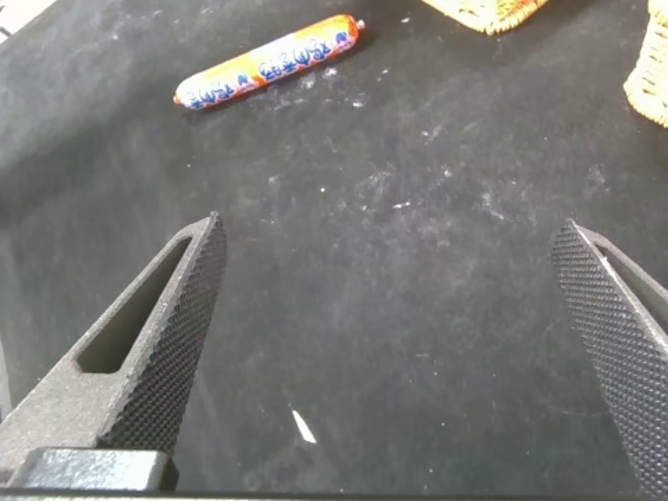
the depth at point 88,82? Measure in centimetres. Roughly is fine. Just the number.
51
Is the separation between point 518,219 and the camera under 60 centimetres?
Yes
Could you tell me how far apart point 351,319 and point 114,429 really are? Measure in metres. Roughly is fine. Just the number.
0.20
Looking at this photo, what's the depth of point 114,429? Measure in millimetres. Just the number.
78
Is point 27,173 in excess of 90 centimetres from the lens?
No
